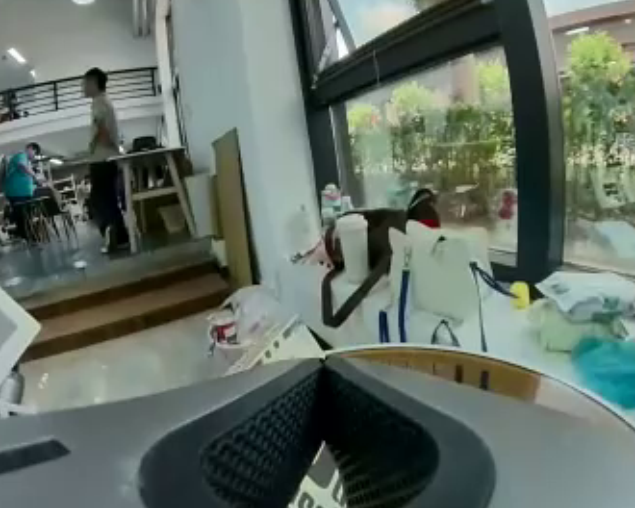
**Question:** between the surface at <208, 287> and the surface at <385, 339> which is further from camera
**Answer:** the surface at <208, 287>

**Question:** Say whether the surface at <439, 93> sits closer to the lens than the surface at <383, 149> does. True or false?
**Answer:** true

**Question:** Quick one: depth of the surface at <347, 445> (cm)? A rough figure will do. Spell it out.
**Answer:** ten centimetres

**Question:** Please tell me the depth of the surface at <158, 83> as seen from the camera. Give it in cm. A rough figure will do. Spell it out.
**Answer:** five hundred forty-five centimetres

